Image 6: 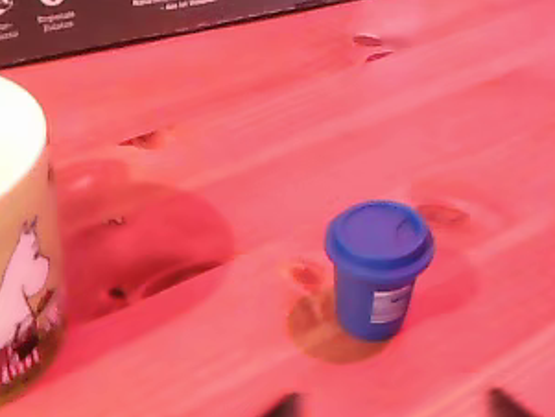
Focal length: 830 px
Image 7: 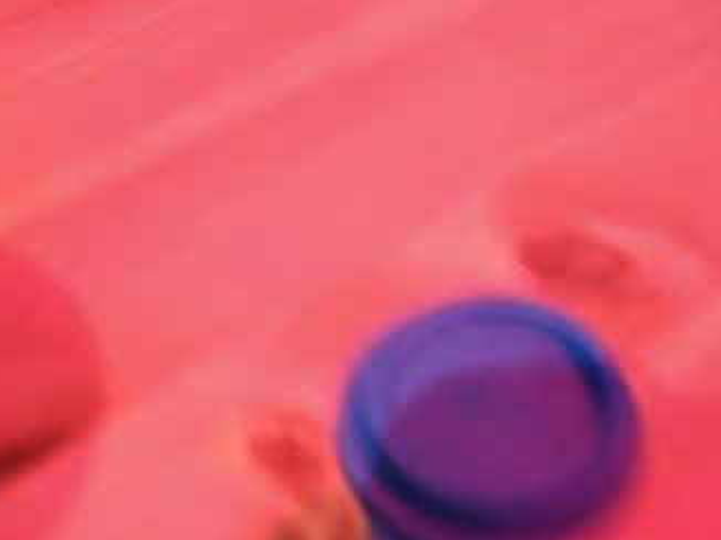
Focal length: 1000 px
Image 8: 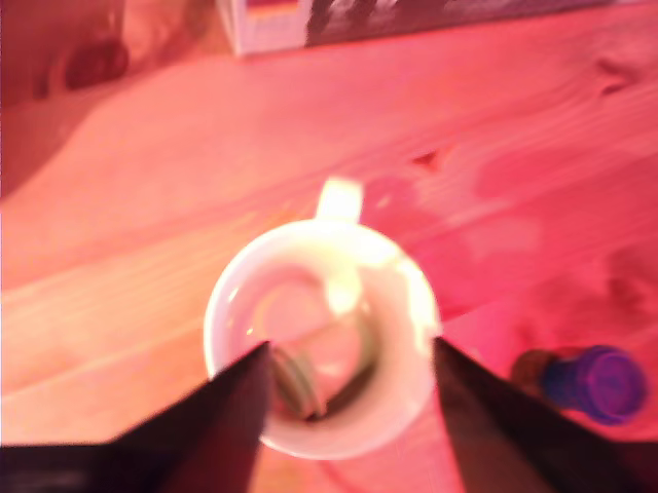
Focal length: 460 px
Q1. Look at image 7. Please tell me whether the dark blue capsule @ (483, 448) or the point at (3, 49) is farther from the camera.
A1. Of the pair the dark blue capsule @ (483, 448) and the point at (3, 49), the one farther out is the point at (3, 49).

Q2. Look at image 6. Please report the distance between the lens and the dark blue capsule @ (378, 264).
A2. Along the camera's viewing axis, the dark blue capsule @ (378, 264) is 25.9 cm out.

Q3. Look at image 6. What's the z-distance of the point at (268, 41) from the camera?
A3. The distance between the lens and the point at (268, 41) is 45.2 cm.

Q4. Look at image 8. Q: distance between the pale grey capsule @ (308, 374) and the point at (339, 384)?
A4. From the pale grey capsule @ (308, 374) to the point at (339, 384) it is 1.5 cm.

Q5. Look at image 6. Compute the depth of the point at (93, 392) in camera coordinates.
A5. Seen from the camera, the point at (93, 392) lies at a depth of 27.1 cm.

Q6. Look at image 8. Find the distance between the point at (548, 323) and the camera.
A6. The point at (548, 323) sits 25.9 cm from the camera.

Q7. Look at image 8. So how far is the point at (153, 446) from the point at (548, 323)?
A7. The vector from the point at (153, 446) to the point at (548, 323) has a length of 23.7 cm.

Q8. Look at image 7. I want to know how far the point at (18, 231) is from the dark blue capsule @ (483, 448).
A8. In the real scene, the point at (18, 231) and the dark blue capsule @ (483, 448) are separated by 11.0 cm, point to point.

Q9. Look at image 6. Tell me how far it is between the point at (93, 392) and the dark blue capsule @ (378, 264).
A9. The straight-line distance between the point at (93, 392) and the dark blue capsule @ (378, 264) is 10.0 cm.

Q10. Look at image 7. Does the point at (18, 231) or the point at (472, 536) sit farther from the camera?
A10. Measured from the camera, the farther of the point at (18, 231) and the point at (472, 536) is the point at (18, 231).

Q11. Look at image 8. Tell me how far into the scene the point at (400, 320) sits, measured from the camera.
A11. The point at (400, 320) lies at roughly 18.0 cm from the camera.

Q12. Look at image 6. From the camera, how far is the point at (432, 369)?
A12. The point at (432, 369) sits 27.7 cm from the camera.

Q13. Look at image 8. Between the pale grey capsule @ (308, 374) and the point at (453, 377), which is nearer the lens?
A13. Weighing the point at (453, 377) against the pale grey capsule @ (308, 374) for camera distance, the nearer is the point at (453, 377).

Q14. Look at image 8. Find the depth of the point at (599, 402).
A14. Looking through the camera, the point at (599, 402) is about 21.0 cm away.

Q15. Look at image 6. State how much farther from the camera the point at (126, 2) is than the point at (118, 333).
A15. The additional distance from the camera to the point at (126, 2), beyond the point at (118, 333), is 13.7 cm.

